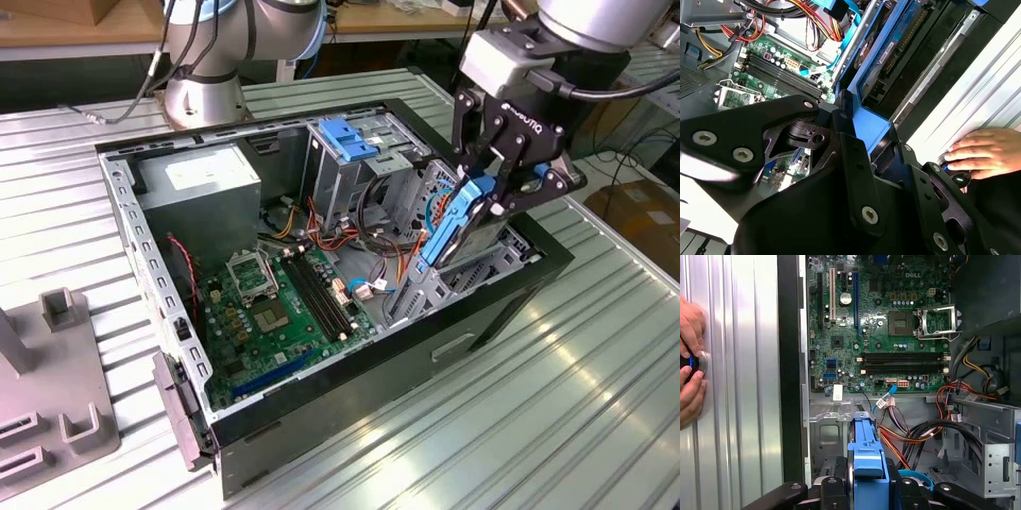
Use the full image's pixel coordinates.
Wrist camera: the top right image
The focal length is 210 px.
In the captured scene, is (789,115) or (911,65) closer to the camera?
(789,115)

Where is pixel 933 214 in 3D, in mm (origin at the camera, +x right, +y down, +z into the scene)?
(32, 34, 79)

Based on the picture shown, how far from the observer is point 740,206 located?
0.064 meters

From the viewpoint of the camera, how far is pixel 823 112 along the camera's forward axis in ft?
0.391

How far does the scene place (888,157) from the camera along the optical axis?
12.9 cm

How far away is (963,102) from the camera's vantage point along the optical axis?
0.395m

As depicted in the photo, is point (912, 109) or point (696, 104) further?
point (696, 104)

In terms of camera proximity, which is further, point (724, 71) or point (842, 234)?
point (724, 71)

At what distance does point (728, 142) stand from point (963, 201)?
107 millimetres

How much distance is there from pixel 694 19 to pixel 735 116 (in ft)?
0.647

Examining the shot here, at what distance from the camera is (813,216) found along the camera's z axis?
2.52 inches

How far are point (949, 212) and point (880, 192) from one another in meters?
0.043

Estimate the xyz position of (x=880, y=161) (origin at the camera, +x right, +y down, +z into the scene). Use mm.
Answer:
(19, 22, 133)

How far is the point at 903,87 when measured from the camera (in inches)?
5.73

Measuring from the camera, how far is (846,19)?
0.325m

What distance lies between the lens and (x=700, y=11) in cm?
21.1

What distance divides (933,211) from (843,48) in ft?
0.789

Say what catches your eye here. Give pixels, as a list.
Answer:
- disk (893,50)
